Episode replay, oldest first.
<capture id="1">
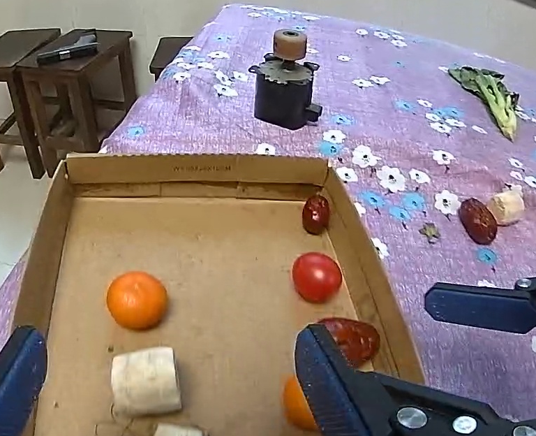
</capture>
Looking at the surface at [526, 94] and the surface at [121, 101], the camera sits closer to the surface at [526, 94].
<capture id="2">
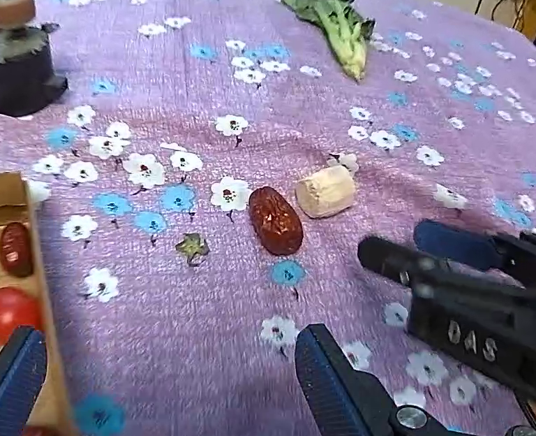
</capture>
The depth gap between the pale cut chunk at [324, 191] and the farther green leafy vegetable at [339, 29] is 6.6 inches.
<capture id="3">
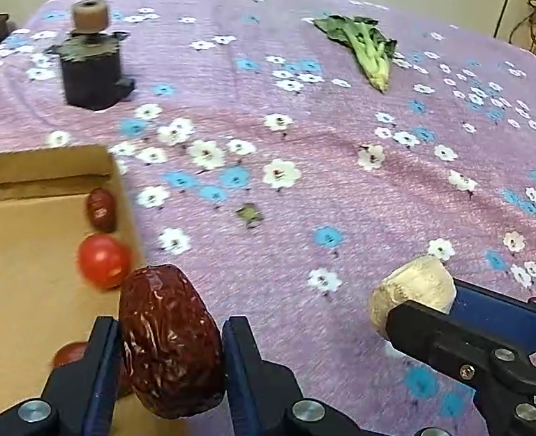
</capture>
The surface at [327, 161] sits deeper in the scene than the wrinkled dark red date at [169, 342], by 9.8 inches.
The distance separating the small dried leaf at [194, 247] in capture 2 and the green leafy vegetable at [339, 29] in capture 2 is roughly 12.4 inches.
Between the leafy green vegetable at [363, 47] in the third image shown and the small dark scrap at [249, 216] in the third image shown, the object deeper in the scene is the leafy green vegetable.
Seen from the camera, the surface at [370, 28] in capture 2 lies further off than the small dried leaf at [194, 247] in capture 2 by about 8.8 inches.
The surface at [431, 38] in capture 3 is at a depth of 24.7 inches.
